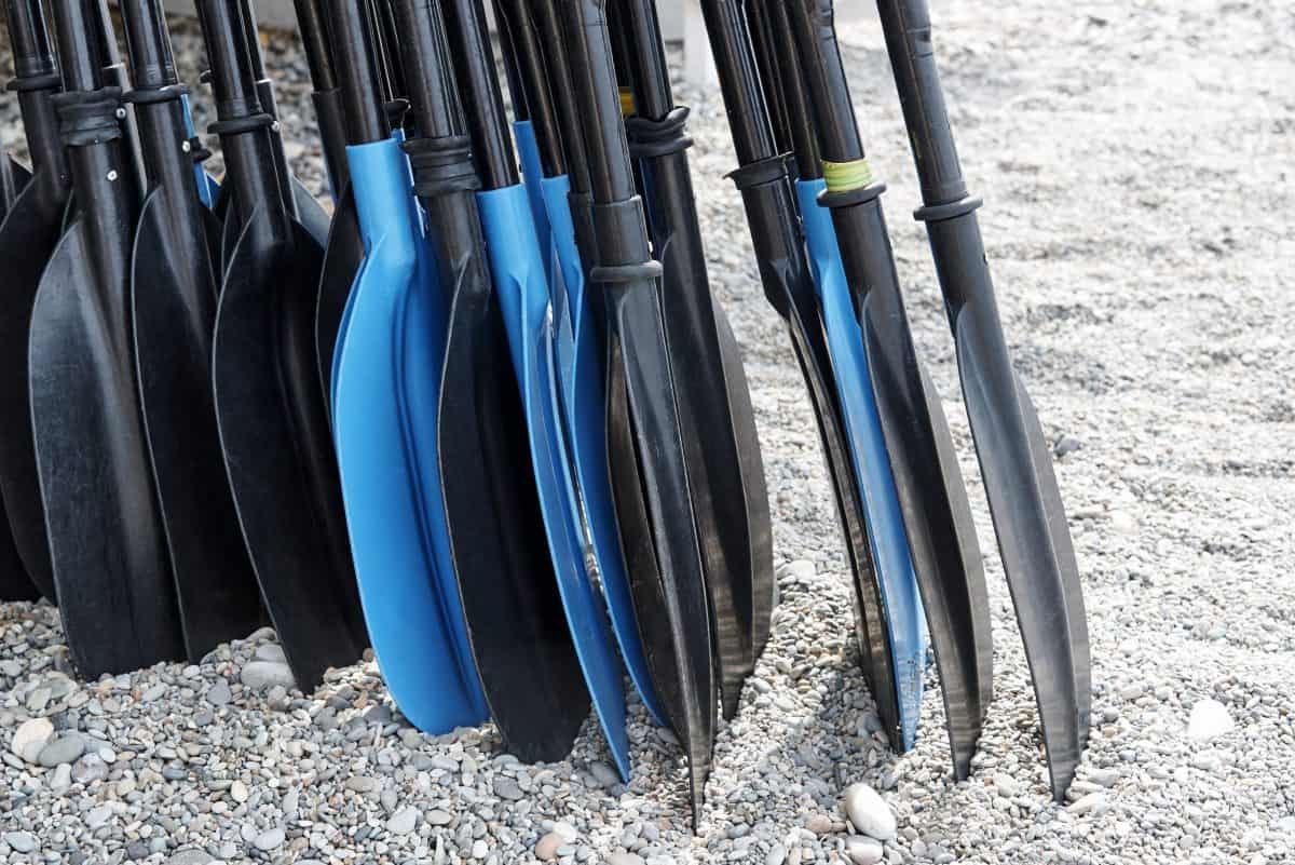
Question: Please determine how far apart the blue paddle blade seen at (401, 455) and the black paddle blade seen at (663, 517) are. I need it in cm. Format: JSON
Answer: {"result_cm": 24.4}

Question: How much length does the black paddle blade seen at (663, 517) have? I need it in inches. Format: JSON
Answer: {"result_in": 16.3}

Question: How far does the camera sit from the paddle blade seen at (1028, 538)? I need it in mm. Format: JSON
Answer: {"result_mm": 1756}

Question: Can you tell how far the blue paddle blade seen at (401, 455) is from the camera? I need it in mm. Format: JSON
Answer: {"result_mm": 1839}

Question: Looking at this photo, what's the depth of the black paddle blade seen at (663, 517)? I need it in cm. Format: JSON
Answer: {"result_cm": 173.1}

